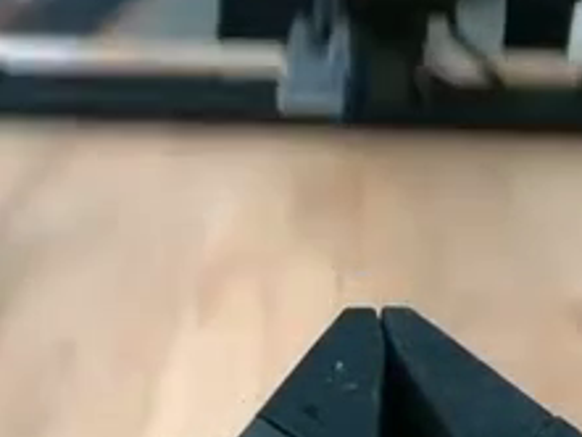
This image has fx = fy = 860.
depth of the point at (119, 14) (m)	3.474
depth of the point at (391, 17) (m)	0.613
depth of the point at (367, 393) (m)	0.079
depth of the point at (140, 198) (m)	0.568
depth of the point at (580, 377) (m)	0.415
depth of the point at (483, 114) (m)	0.640
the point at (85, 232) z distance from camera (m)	0.529
